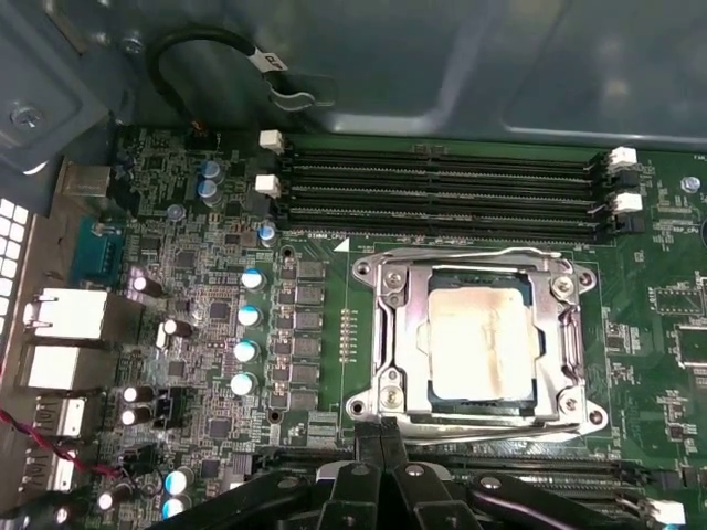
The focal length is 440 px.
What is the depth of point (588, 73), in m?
0.16
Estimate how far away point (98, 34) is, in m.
0.14
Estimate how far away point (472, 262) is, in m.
0.18
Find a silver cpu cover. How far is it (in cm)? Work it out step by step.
Location: (457, 345)
Opposite edges: (373, 347), (582, 345)
Apparent span = sqrt((582 - 373)^2 + (347 - 345)^2) = 209 px
True span: about 8.3 cm
Distance from the camera = focal length * true span / apparent span = 440 * 8.3 / 209 = 17.5 cm
